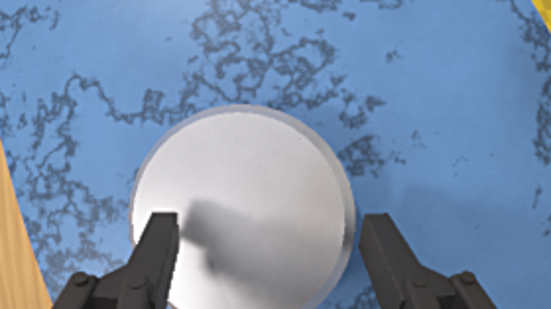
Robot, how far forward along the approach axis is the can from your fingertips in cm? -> 0.8 cm
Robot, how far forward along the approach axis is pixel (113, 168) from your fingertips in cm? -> 5.9 cm
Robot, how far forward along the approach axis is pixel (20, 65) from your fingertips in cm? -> 10.0 cm
